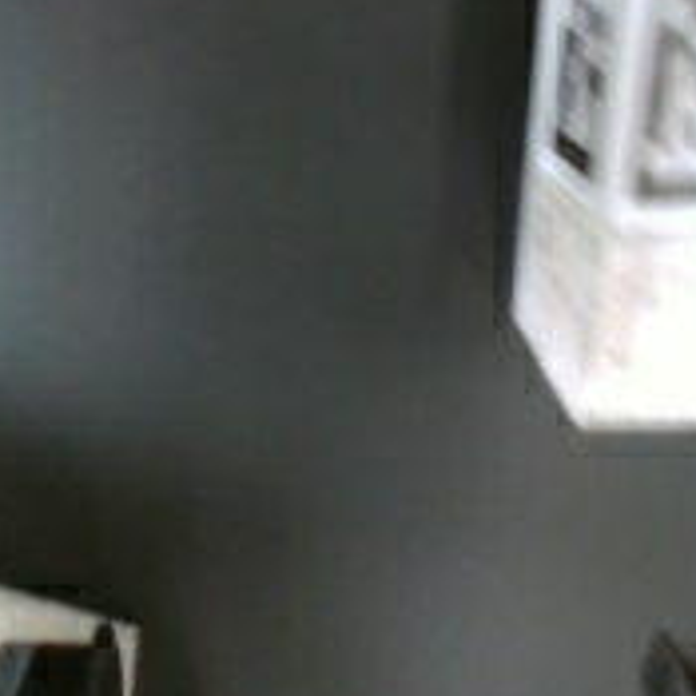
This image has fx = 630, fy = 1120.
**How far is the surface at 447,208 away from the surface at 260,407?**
4.3 centimetres

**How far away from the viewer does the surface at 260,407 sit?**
12.7 centimetres

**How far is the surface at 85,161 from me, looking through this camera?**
11.4 centimetres

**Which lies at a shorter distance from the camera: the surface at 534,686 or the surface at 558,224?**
the surface at 558,224

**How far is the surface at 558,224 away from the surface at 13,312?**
10.0 centimetres

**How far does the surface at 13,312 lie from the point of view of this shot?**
11.9 centimetres

